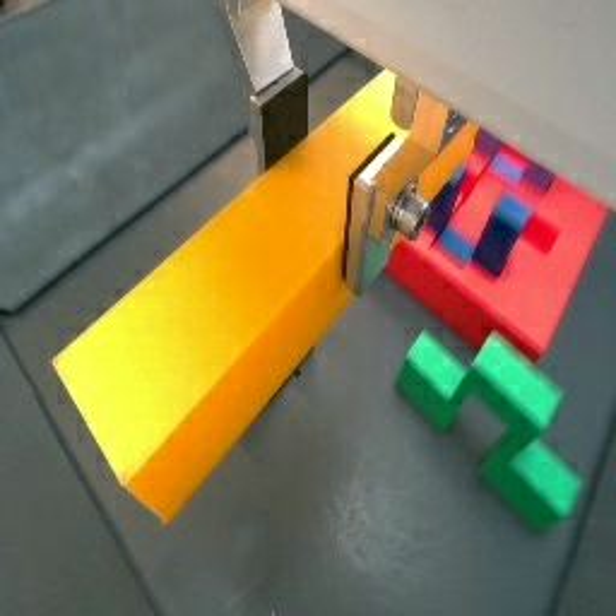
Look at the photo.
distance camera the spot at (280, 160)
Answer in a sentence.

The camera is separated from the spot at (280, 160) by 16.6 centimeters.

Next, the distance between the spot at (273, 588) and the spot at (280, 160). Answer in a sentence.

Measured in 3D, the distance from the spot at (273, 588) to the spot at (280, 160) is 27.2 centimeters.

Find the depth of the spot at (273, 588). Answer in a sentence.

In camera coordinates, the spot at (273, 588) has a depth of 31.5 centimeters.

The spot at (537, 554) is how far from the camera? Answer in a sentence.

The camera is separated from the spot at (537, 554) by 33.0 centimeters.

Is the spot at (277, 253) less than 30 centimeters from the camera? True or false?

true

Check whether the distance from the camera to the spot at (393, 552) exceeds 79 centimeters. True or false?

false

